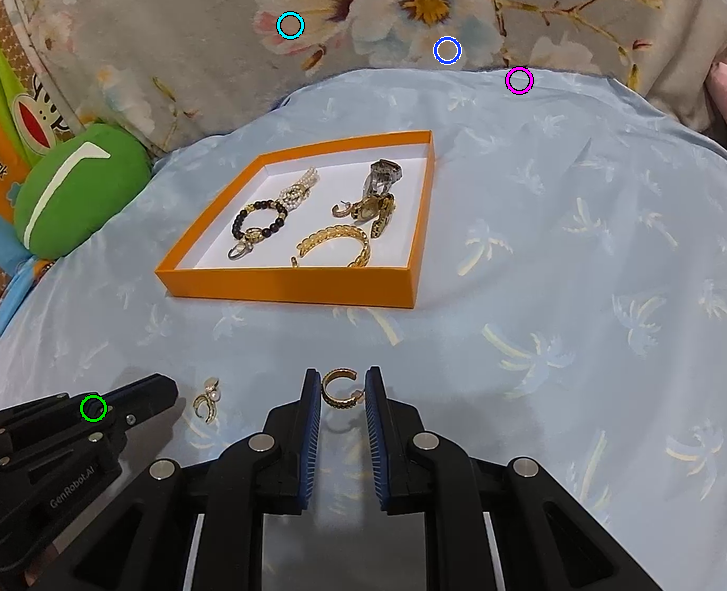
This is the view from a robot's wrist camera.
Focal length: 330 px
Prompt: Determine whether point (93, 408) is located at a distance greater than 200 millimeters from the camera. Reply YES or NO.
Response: NO

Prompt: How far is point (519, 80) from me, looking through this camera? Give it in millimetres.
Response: 353

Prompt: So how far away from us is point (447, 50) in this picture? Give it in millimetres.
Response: 374

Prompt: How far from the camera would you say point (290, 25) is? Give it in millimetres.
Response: 356

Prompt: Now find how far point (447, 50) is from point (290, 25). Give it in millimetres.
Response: 238

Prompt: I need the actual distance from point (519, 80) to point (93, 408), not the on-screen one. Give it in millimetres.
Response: 562

